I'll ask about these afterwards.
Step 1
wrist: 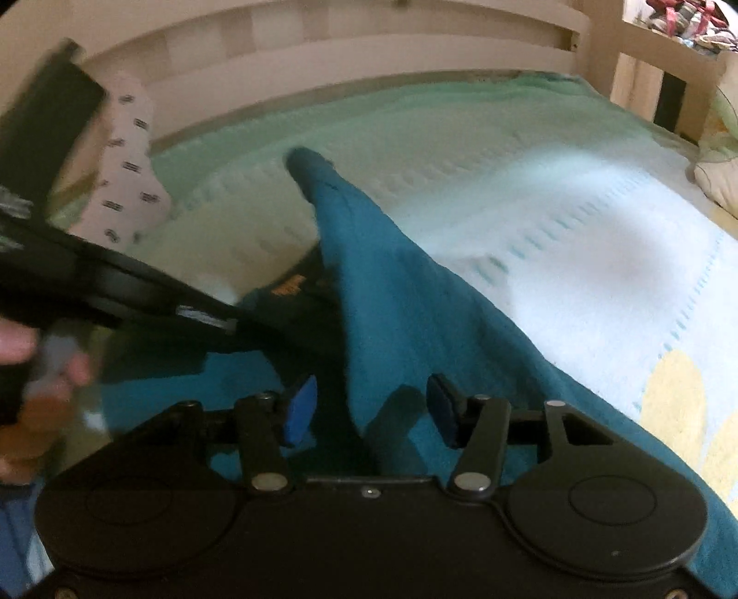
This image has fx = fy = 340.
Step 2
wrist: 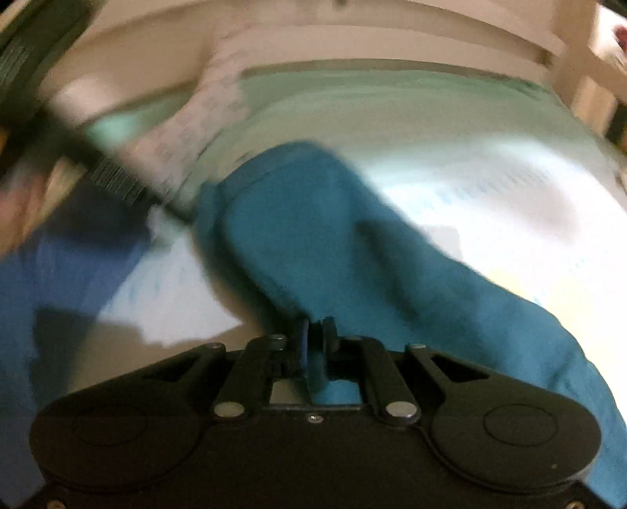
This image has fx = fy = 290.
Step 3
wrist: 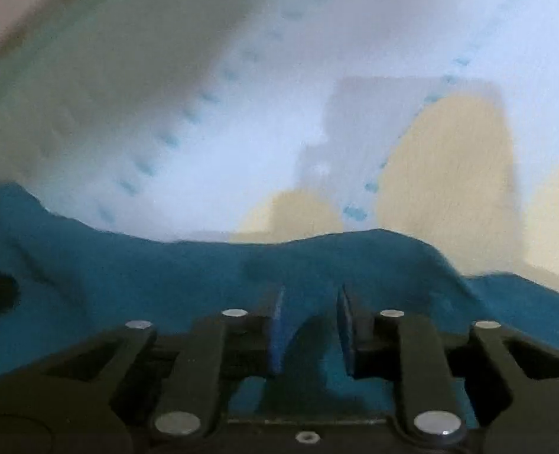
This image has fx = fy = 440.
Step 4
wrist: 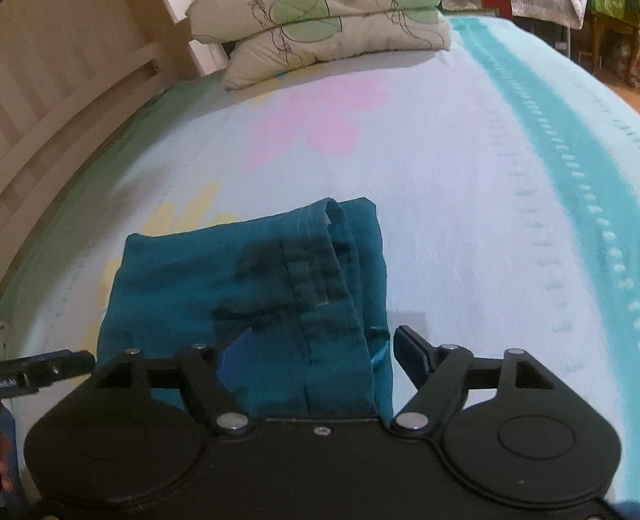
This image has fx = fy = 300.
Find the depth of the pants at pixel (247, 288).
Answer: Roughly 190 millimetres
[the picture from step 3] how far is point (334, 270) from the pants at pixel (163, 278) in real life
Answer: Roughly 77 millimetres
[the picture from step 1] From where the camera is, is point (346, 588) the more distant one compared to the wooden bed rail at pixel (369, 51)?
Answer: Nope
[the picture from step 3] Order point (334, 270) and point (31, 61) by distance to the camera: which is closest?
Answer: Point (334, 270)
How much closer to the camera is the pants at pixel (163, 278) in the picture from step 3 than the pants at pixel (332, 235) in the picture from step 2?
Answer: 45 millimetres
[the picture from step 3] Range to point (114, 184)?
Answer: Roughly 317 millimetres
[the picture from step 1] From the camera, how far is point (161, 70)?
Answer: Roughly 320 millimetres
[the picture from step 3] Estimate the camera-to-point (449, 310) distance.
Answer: Roughly 143 millimetres
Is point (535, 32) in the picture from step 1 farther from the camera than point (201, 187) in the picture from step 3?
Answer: Yep
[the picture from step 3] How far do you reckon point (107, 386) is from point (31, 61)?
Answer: Roughly 605 millimetres
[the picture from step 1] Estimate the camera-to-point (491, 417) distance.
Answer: Roughly 82 millimetres
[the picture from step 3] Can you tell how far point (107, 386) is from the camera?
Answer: Roughly 66 millimetres
